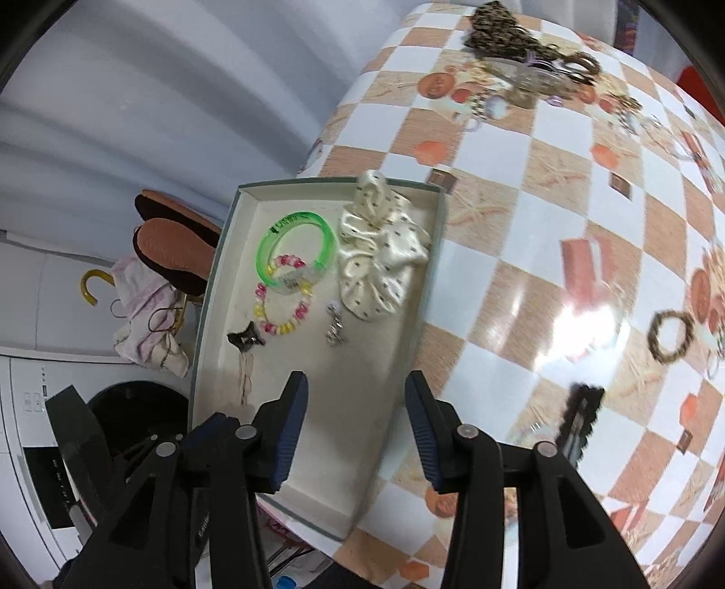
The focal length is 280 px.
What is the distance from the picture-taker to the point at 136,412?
53.1cm

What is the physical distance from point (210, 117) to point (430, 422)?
21.17 inches

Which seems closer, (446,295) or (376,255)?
(376,255)

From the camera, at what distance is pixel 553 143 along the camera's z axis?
0.171m

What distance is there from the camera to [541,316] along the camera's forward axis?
171mm

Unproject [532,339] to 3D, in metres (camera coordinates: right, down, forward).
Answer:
(0.129, 0.022, 0.172)

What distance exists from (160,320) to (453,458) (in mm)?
597

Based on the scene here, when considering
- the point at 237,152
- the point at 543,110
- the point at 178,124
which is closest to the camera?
the point at 543,110

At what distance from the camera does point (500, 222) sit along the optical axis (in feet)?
0.622

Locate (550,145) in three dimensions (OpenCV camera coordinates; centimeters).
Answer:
(17.6, -14.8, 17.3)

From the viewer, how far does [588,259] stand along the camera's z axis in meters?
0.157

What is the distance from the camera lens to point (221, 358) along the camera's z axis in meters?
0.283

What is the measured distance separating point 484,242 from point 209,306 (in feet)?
0.865

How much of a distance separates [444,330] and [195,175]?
1.650 feet

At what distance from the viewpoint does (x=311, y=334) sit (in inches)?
9.28

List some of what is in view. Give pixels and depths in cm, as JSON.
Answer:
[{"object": "glossy checked orange-and-white tablecloth", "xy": [562, 289], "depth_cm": 16.6}]

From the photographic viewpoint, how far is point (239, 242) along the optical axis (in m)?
0.278

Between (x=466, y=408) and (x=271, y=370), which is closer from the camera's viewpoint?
(x=466, y=408)
